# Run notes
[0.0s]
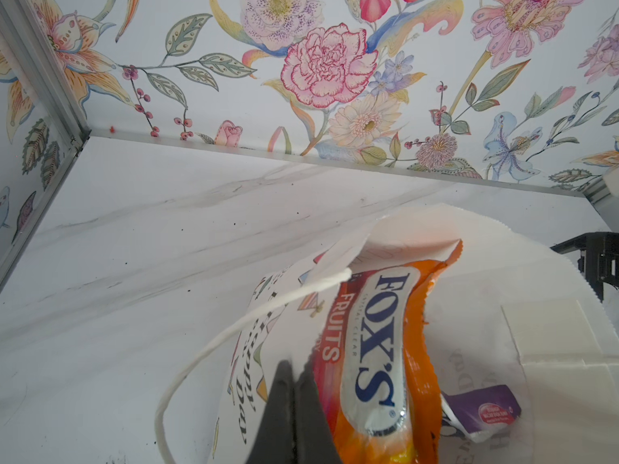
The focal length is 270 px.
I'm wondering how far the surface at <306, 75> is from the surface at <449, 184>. 375 mm
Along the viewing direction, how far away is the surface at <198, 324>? 348 mm
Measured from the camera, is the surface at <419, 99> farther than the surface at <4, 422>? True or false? True
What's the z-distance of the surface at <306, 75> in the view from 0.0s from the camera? 451 mm
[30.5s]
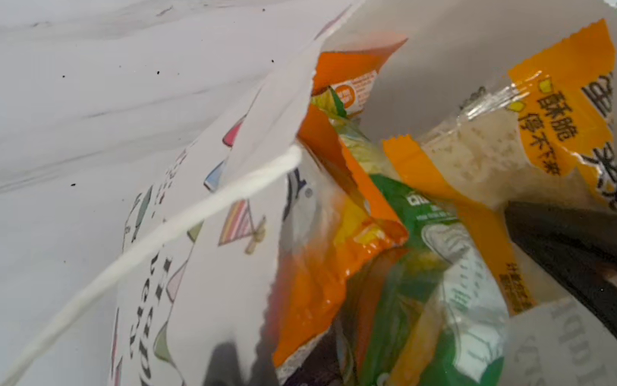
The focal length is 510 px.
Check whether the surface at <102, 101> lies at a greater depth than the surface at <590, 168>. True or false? True
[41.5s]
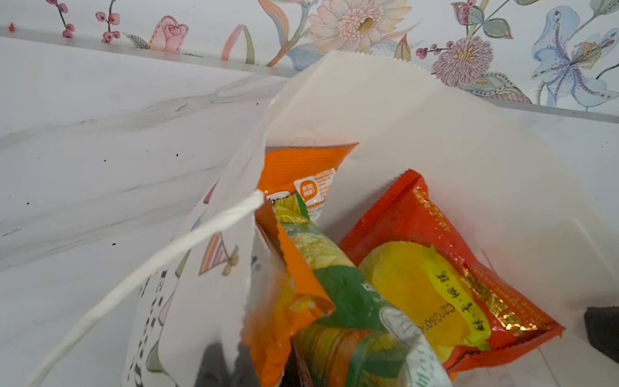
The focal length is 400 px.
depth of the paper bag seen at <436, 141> 204 mm
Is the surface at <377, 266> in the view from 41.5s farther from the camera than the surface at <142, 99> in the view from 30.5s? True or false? False
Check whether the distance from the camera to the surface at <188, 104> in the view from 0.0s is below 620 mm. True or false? True
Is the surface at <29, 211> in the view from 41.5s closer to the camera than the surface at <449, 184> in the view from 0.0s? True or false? True
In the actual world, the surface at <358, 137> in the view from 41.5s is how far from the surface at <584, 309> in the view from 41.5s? 115 mm
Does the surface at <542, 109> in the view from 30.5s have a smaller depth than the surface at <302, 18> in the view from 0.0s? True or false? True
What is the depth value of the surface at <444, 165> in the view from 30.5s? 172 mm
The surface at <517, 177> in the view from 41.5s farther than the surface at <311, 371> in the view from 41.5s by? 47 mm
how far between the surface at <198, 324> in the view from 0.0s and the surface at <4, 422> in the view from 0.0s 196 mm
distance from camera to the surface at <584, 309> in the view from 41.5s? 204 mm
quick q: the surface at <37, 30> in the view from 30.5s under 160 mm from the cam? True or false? False
